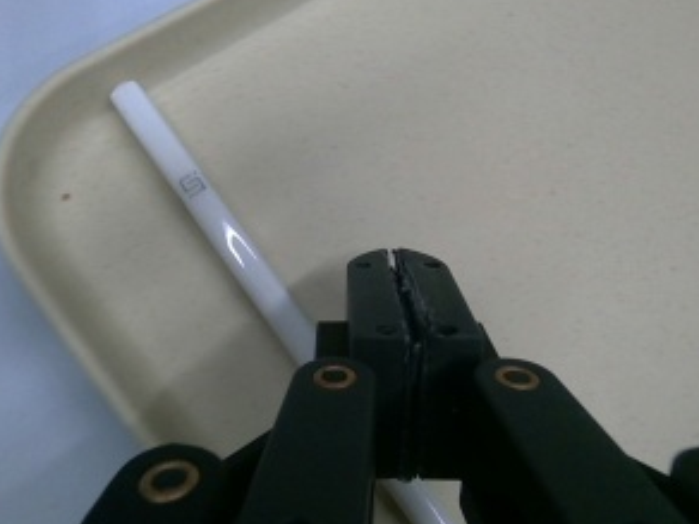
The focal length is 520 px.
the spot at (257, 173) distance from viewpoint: 13 cm.
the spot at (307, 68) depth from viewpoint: 14 cm.
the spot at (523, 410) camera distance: 6 cm.
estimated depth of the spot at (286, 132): 13 cm.
